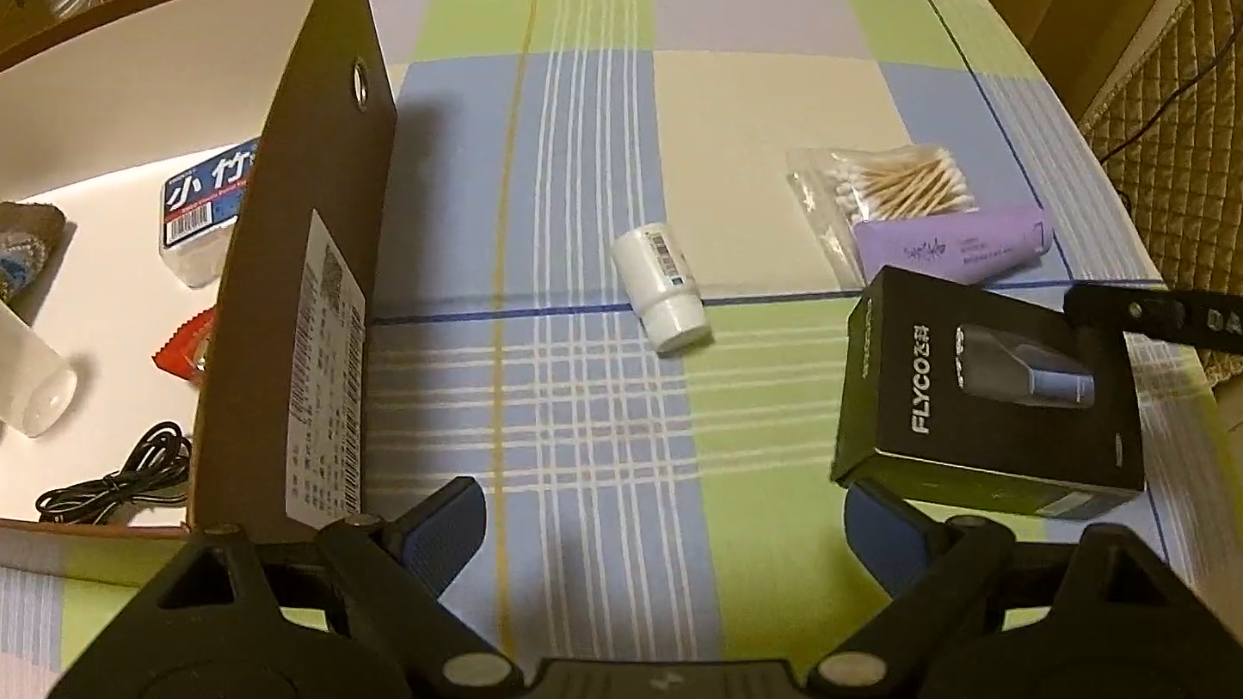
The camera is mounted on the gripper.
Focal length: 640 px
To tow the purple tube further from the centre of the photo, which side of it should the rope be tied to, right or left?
right

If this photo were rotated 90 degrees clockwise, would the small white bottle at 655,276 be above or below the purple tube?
above

